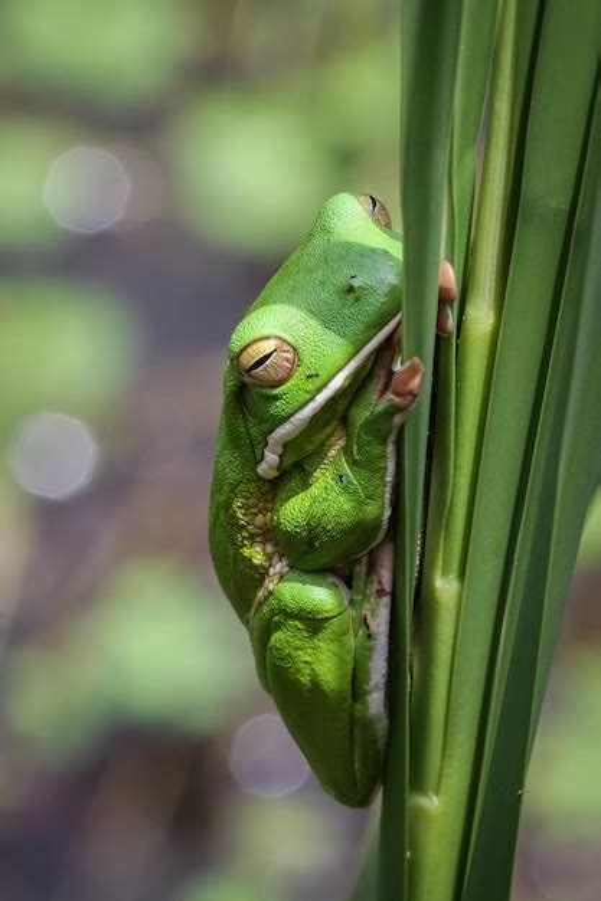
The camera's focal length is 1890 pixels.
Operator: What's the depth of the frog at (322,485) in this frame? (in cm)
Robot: About 22.6 centimetres from the camera.
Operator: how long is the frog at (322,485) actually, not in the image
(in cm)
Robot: Estimated 7.0 centimetres.
